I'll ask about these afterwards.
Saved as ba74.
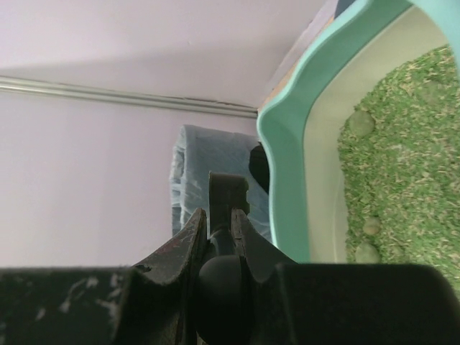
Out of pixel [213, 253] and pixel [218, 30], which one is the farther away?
pixel [218, 30]
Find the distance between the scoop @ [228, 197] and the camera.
0.179 meters
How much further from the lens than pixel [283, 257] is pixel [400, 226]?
0.262 meters
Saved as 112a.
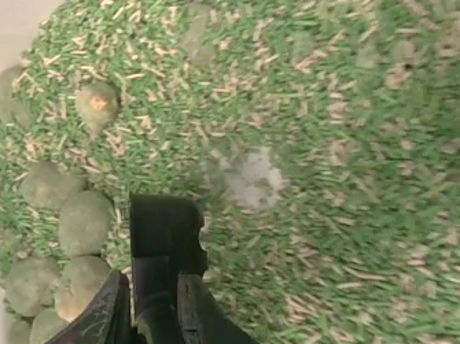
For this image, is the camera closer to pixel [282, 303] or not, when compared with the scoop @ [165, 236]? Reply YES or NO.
NO
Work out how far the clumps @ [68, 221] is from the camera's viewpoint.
0.263 meters
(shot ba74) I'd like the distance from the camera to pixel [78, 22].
0.604 meters
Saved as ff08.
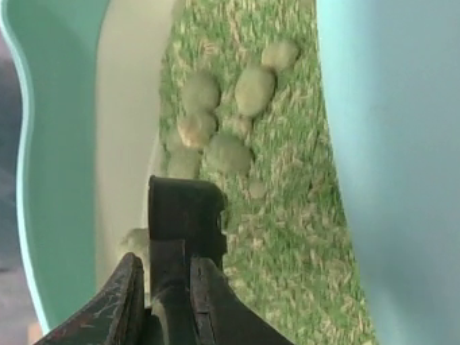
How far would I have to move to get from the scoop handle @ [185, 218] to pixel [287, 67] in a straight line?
0.204 meters
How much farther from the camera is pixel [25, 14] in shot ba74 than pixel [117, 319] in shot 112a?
0.479 meters
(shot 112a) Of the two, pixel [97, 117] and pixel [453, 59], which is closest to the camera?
pixel [453, 59]
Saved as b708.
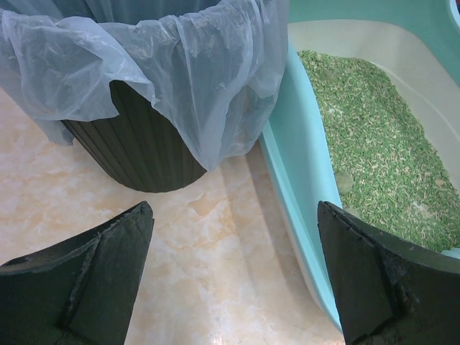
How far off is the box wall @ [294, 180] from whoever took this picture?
0.297 meters
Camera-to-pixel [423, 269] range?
0.064 meters
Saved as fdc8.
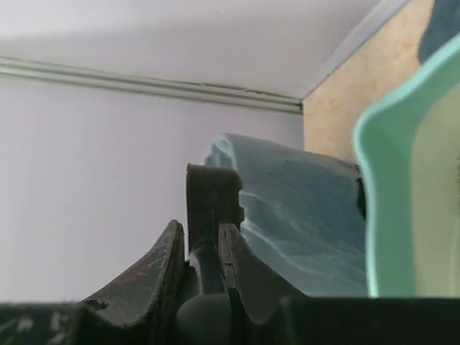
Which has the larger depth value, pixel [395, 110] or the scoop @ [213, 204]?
pixel [395, 110]
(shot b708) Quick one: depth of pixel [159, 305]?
0.333 meters
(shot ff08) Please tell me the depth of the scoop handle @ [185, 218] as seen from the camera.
0.181 meters
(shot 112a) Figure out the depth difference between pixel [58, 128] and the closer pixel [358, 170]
0.070 meters
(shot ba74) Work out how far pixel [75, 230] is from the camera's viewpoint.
0.757 meters
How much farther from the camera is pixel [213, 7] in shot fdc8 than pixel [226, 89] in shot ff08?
0.272 meters
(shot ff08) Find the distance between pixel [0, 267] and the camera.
0.381 meters
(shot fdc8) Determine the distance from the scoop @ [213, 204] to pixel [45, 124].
0.744 meters
